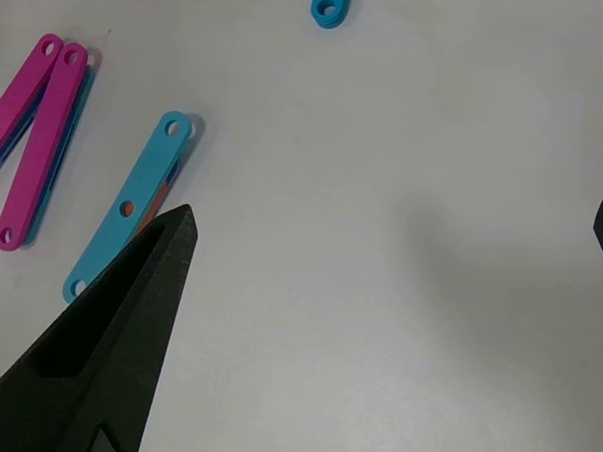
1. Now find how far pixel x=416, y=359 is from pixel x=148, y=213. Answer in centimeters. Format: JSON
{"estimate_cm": 16.3}
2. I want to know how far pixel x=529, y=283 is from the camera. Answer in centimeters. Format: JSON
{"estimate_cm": 22.0}
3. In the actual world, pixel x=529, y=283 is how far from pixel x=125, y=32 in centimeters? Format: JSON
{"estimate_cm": 27.5}
